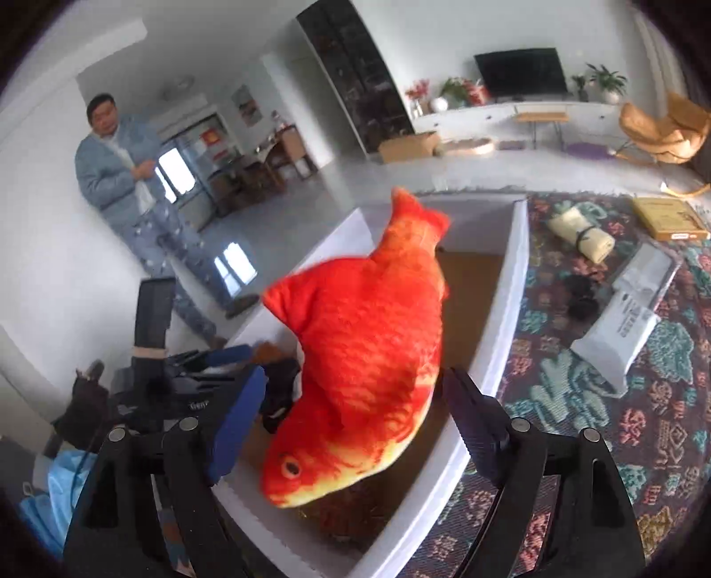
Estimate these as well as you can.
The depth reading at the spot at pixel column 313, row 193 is 3.17 m.
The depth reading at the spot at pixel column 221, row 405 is 0.08 m.
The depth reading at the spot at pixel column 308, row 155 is 3.88 m.
